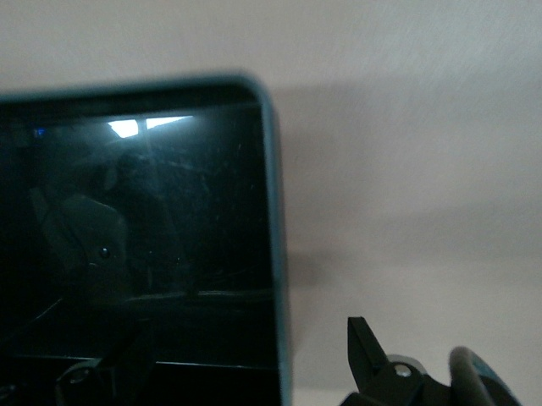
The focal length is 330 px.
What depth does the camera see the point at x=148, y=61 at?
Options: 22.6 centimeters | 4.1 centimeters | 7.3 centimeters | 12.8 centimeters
22.6 centimeters
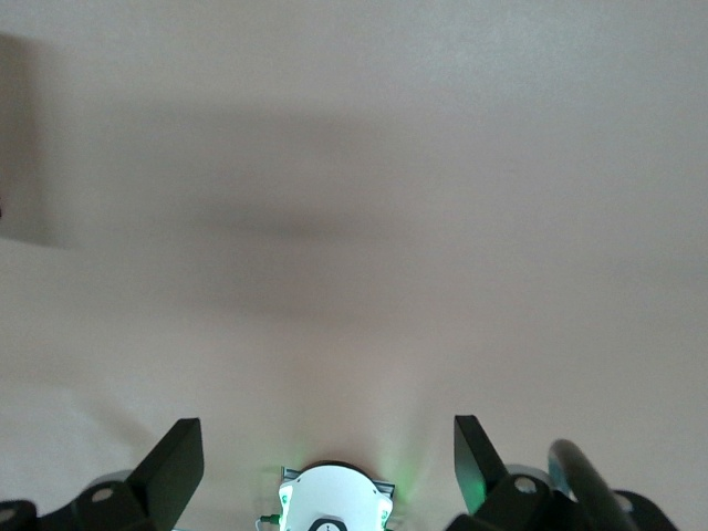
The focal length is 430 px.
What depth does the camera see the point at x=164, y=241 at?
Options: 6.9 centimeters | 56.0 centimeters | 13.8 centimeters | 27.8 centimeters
56.0 centimeters
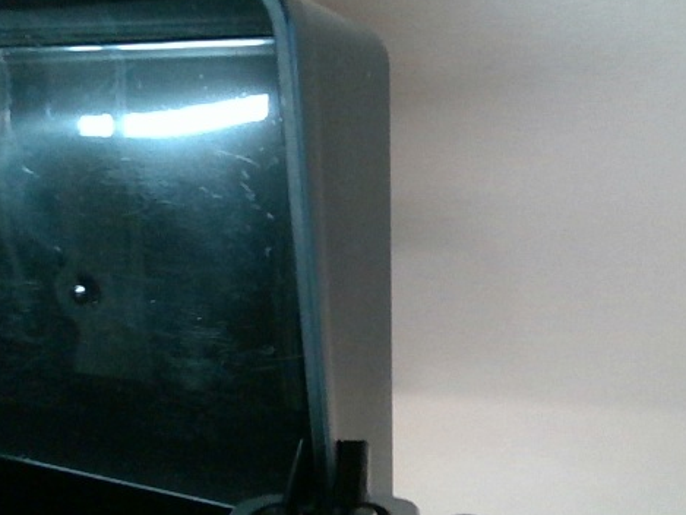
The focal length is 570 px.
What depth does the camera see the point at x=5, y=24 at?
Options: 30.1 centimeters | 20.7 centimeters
20.7 centimeters
